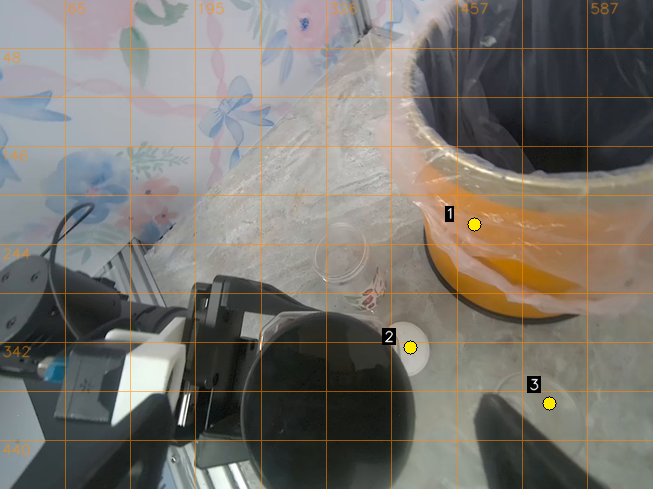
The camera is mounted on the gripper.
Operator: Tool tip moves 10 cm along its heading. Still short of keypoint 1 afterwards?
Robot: yes
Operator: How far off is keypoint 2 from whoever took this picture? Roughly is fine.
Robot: 43 cm
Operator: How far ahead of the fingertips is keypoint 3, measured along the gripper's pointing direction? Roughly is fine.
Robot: 18 cm
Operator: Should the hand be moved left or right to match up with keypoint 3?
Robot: right
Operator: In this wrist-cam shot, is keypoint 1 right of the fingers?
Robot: yes
